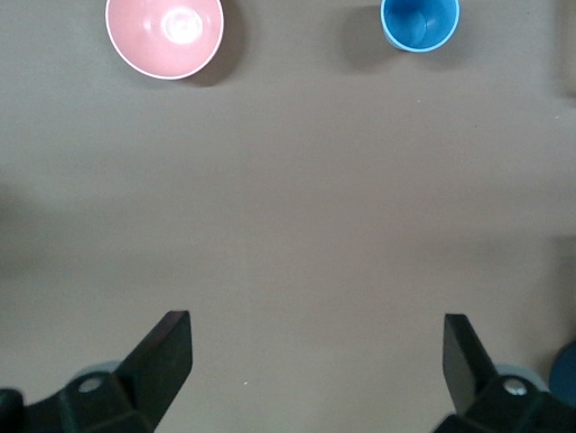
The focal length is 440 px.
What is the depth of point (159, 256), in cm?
60.0
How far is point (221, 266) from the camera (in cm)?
60.4
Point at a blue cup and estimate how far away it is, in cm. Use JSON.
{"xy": [420, 3], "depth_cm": 53.5}
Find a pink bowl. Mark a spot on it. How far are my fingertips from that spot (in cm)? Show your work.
Where the fingertips would meet: at (321, 323), depth: about 16.4 cm
Pink bowl: at (164, 12), depth: about 54.3 cm
Forward = object depth - fingertip depth = 54.3 - 16.4 = 37.9 cm
Right of the fingertips: about -22.3 cm
Down from the fingertips: about -25.2 cm
Total distance = sqrt(forward^2 + right^2 + down^2) = sqrt(37.9^2 + (-22.3)^2 + (-25.2)^2) = 50.7 cm
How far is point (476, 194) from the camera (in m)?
0.600
